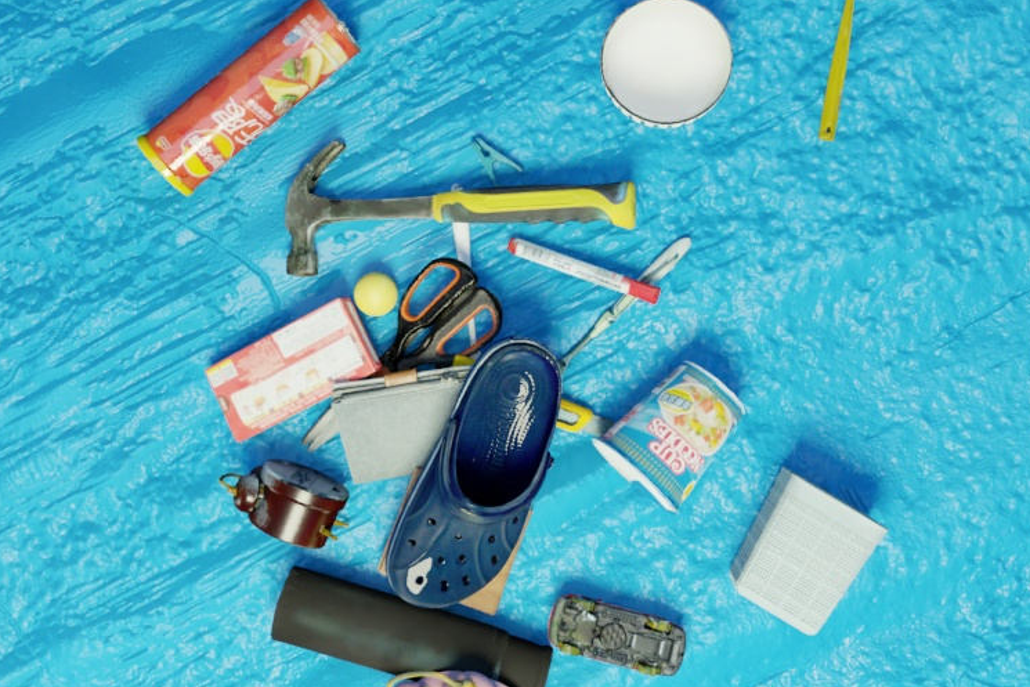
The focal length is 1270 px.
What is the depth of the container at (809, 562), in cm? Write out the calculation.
Opposite edges: (834, 497), (765, 610)
True size ≈ 11.4 cm
Apparent size = √((834 - 765)² + (610 - 497)²) = 132 px
Distance from the camera = focal length · true size / apparent size = 1270 · 11.4 / 132 = 109.7 cm
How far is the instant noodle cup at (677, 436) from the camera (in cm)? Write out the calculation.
Opposite edges: (711, 373), (631, 481)
True size ≈ 11.8 cm
Apparent size = √((711 - 631)² + (481 - 373)²) = 134 px
Distance from the camera = focal length · true size / apparent size = 1270 · 11.8 / 134 = 111.8 cm
